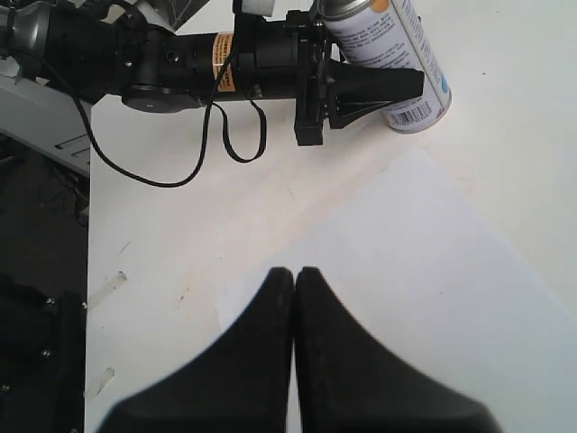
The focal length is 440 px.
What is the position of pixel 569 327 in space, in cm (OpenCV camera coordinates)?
(15.4, 7.1, 24.6)

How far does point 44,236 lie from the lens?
261.5 cm

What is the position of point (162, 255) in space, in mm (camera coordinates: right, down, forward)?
(-141, 65, 501)

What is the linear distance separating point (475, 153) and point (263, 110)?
10.54 inches

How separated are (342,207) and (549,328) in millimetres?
179

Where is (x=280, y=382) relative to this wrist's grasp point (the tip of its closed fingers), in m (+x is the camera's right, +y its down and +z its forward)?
(-0.003, -0.007, -0.056)

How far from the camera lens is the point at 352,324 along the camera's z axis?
8.7 centimetres

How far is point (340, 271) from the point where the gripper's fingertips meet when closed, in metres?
0.23

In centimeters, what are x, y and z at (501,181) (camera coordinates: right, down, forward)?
(15.1, -1.2, 31.5)

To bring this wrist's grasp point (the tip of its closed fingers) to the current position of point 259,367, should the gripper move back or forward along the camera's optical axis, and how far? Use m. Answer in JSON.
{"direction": "back", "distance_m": 0.051}

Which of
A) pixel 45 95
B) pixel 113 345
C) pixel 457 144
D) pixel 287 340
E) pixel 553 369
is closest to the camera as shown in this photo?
pixel 287 340

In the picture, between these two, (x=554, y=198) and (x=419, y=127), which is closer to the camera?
(x=554, y=198)

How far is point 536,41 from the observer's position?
0.36 metres

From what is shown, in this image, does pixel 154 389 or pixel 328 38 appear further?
pixel 328 38

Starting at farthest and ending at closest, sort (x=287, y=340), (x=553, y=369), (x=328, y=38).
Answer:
1. (x=328, y=38)
2. (x=553, y=369)
3. (x=287, y=340)

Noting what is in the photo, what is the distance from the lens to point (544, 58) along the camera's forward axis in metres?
0.35

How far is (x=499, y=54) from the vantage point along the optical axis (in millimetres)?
375

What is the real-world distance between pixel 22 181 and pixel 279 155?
3.41 metres

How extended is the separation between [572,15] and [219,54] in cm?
27.9

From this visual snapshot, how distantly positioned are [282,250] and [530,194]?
0.658 feet

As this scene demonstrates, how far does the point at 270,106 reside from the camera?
0.53m

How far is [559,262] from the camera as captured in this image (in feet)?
0.88

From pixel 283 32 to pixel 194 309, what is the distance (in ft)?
0.87

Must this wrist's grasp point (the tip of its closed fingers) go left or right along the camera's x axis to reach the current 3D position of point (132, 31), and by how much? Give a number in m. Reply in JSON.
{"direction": "left", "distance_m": 0.123}

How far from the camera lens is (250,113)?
547mm

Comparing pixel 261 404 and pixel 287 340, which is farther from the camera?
pixel 287 340

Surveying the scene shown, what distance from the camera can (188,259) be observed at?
0.47 m
